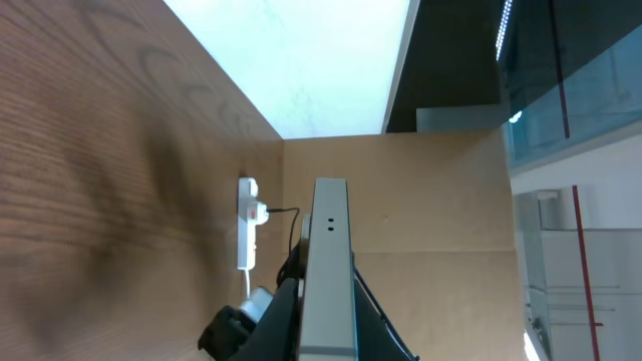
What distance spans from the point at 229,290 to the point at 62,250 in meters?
0.416

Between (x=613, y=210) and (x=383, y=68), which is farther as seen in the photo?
(x=613, y=210)

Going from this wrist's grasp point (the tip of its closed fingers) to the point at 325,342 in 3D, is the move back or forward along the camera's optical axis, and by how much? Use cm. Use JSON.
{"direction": "back", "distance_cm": 2.9}

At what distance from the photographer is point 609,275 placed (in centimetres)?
259.2

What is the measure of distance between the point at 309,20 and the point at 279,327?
0.544m

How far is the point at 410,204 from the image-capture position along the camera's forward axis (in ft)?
3.601

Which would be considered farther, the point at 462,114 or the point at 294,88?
the point at 462,114

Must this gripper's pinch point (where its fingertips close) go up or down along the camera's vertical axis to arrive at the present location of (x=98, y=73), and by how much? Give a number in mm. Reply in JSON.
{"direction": "up", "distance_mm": 147}

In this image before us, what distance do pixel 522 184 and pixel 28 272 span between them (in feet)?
10.574

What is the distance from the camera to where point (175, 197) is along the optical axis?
1.578 ft

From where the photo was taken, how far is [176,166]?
0.486m

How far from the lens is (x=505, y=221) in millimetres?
1041

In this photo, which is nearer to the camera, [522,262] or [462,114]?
[462,114]

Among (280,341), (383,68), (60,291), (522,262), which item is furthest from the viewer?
(522,262)

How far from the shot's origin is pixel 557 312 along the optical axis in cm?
272.4

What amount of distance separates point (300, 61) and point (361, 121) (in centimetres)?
42.3

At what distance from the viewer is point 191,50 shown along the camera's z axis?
0.541 metres

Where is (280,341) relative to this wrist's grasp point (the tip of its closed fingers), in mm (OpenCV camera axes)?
(-7, -3, -34)

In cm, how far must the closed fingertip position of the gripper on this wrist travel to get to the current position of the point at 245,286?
73.1

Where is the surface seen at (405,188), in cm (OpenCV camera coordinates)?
(27.9, 2.4, 110.8)

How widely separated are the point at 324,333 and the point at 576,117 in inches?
130.03

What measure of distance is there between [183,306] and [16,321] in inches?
10.10

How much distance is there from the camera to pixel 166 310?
450 millimetres

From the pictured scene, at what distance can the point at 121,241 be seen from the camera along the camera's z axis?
0.370 meters

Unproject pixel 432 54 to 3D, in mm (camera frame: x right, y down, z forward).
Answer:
(275, -318, 816)

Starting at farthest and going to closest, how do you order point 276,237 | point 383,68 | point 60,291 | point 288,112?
point 276,237 → point 288,112 → point 383,68 → point 60,291

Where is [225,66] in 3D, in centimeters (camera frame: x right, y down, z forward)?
(-20.2, -23.5, 66.7)
